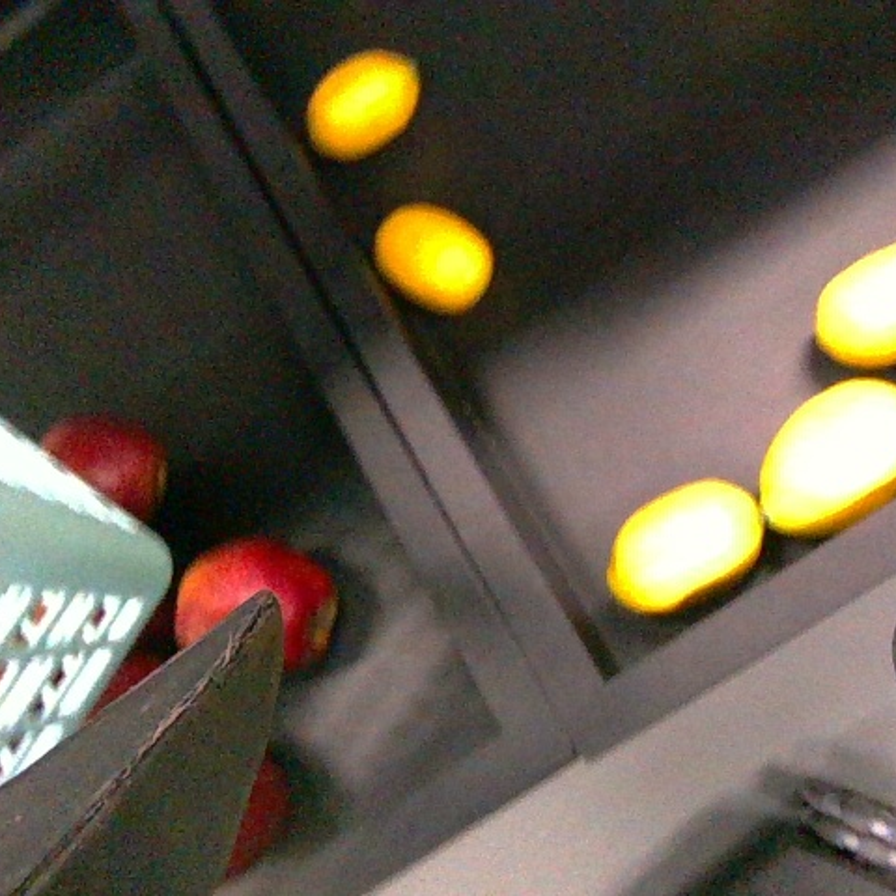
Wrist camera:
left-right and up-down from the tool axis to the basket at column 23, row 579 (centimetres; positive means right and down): (-16.9, 8.2)
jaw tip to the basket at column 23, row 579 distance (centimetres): 21.6
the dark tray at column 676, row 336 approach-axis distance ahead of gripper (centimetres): 33.7
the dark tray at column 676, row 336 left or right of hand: right
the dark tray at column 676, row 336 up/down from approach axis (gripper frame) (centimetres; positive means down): 8.8
